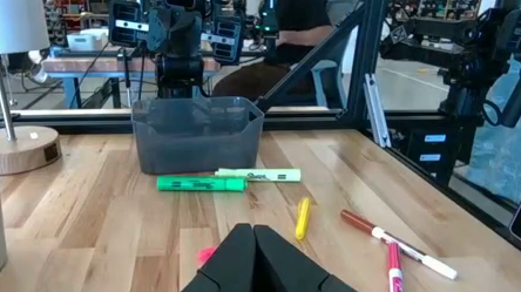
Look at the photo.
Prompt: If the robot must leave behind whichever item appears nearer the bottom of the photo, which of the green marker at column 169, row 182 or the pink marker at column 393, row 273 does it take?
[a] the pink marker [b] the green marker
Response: [b]

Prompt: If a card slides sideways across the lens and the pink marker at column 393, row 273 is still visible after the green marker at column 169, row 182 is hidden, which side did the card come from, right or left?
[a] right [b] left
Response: [b]

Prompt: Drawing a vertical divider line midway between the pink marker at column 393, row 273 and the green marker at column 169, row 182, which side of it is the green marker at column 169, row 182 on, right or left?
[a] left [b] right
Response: [a]

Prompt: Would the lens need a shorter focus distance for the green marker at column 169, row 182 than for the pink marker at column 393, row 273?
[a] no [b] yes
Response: [a]

